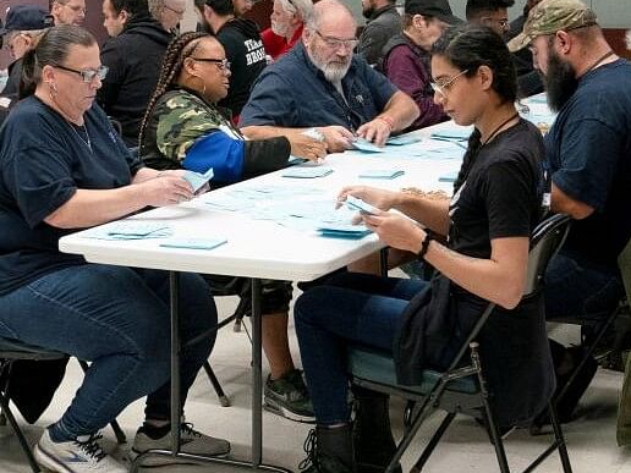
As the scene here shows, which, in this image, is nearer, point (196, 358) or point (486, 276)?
point (486, 276)

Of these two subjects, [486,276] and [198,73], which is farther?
[198,73]

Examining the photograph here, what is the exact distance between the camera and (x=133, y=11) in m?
7.49

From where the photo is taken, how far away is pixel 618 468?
14.5ft

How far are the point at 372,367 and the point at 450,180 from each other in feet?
3.76

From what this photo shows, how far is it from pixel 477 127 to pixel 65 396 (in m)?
1.97

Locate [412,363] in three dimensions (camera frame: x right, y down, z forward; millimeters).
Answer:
(235, 308, 3741)

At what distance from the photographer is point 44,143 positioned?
4.04m

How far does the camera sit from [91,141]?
4.28m

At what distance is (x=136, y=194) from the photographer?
407cm

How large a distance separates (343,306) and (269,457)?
80 cm

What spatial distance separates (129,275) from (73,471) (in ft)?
1.88

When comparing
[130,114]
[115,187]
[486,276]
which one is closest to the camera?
[486,276]

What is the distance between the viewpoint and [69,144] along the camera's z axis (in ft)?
13.6

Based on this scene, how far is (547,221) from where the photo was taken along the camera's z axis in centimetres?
374

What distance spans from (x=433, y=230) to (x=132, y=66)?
9.99 feet

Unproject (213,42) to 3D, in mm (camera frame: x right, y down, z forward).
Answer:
(-308, -586, 4604)

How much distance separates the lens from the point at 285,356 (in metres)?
5.02

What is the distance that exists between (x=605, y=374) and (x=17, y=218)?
2.31 metres

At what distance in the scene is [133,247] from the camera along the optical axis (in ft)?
12.5

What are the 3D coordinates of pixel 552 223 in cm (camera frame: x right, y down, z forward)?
(57, -3, 373)

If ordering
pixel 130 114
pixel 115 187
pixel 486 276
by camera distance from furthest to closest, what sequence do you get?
pixel 130 114
pixel 115 187
pixel 486 276

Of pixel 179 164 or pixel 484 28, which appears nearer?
pixel 484 28
